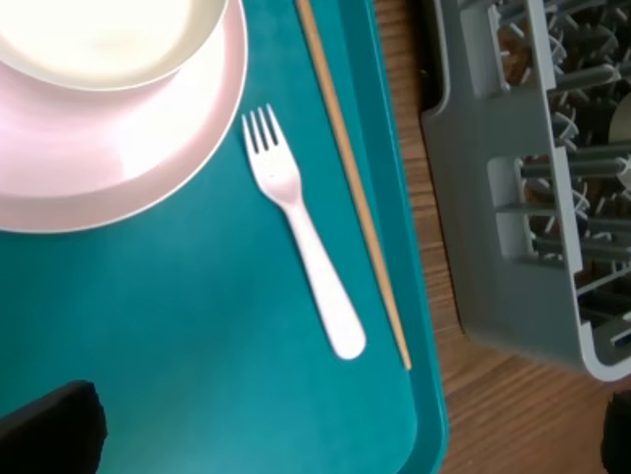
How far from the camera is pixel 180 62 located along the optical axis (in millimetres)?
252

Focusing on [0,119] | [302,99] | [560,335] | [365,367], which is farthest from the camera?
[365,367]

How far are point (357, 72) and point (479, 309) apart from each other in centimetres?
17.1

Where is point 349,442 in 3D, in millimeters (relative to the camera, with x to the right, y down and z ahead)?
(22, 131, 339)

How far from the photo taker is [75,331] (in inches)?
10.95

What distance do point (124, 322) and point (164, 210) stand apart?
0.204 ft

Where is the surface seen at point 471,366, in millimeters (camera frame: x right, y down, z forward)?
(112, 93, 374)

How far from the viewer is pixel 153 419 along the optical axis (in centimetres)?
29.6

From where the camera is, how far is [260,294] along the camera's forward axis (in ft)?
1.01

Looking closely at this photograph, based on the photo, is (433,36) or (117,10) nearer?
(117,10)

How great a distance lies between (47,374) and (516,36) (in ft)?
0.98

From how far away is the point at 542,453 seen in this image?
40.7 cm

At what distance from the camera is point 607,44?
13.96 inches

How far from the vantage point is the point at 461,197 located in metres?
0.33

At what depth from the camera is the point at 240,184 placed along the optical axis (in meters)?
0.30

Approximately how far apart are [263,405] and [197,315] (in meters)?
0.07

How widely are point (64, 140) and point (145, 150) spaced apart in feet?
0.12

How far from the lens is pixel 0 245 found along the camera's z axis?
263mm

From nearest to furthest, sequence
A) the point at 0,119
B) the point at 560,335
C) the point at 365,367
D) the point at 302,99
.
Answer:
the point at 0,119
the point at 560,335
the point at 302,99
the point at 365,367

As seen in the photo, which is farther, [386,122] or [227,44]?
[386,122]

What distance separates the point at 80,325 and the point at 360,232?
163mm

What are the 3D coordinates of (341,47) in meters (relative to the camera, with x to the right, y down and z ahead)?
(0.016, -0.113, 0.313)

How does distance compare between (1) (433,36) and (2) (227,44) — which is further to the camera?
(1) (433,36)
